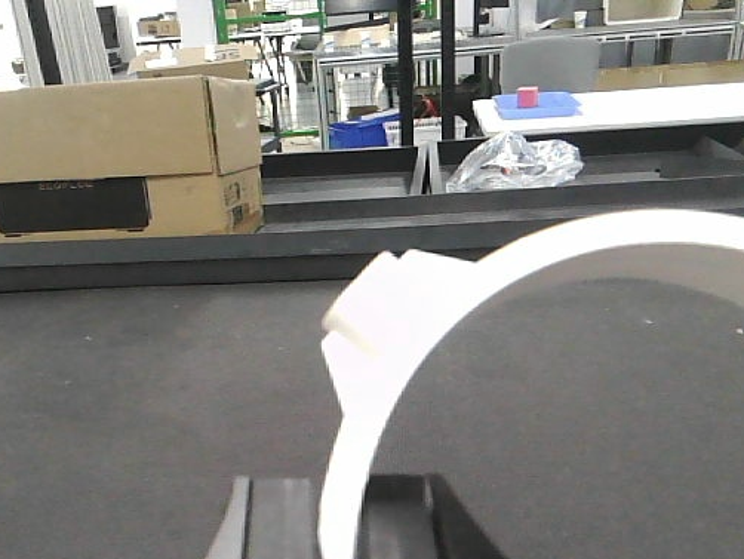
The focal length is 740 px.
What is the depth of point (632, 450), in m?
0.62
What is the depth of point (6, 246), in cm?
107.5
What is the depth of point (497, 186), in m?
1.61
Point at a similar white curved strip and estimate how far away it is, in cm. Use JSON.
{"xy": [394, 312], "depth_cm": 14.1}
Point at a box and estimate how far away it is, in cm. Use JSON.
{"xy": [111, 159], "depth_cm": 102.8}
